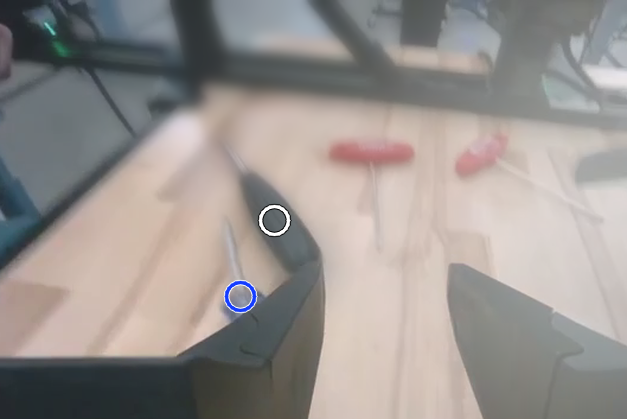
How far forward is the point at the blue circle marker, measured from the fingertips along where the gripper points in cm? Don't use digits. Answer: nine centimetres
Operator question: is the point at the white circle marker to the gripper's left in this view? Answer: yes
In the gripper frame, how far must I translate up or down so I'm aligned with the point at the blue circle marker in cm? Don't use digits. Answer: down by six centimetres
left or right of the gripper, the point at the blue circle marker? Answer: left
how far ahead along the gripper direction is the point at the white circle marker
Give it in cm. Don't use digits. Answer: fourteen centimetres
